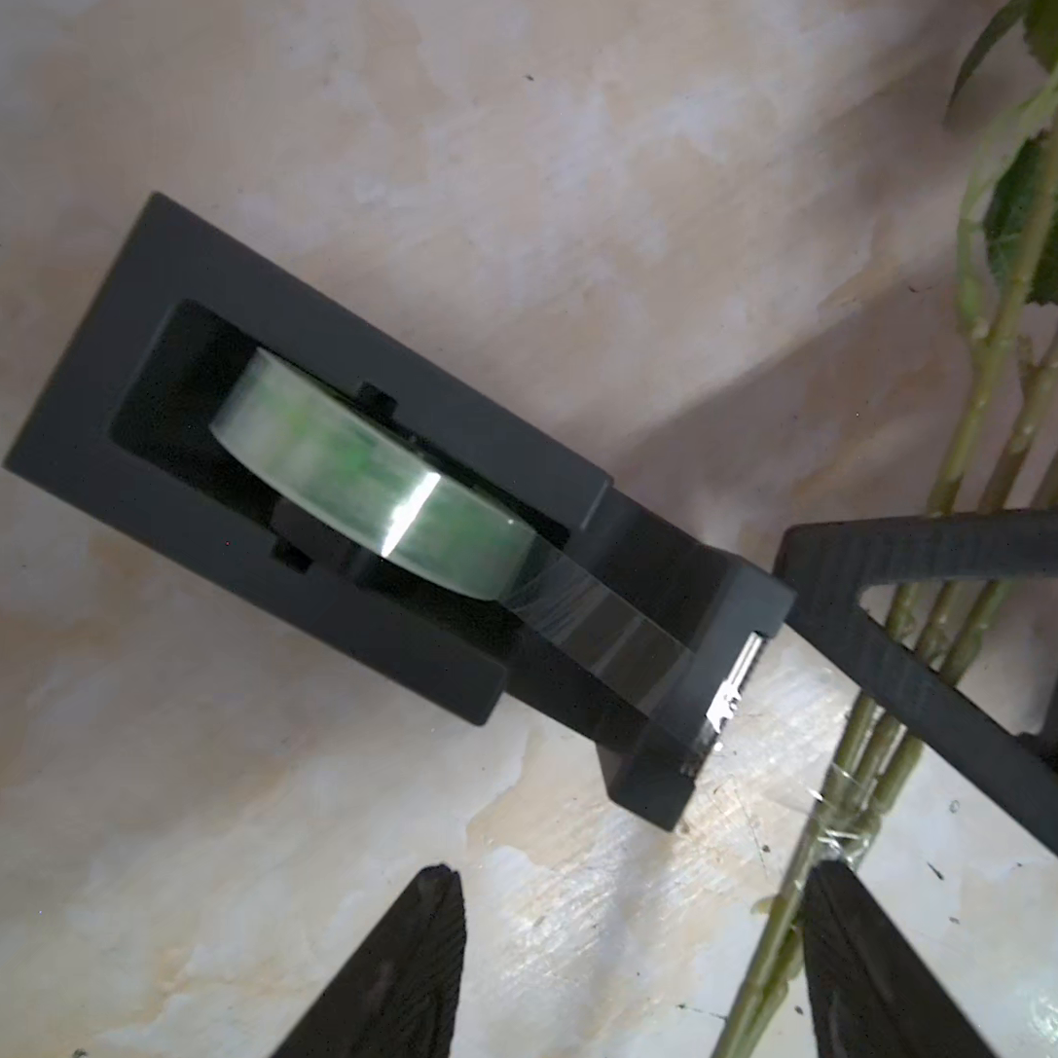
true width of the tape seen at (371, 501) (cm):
1.3
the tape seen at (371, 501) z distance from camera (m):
0.086
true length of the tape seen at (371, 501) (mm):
76
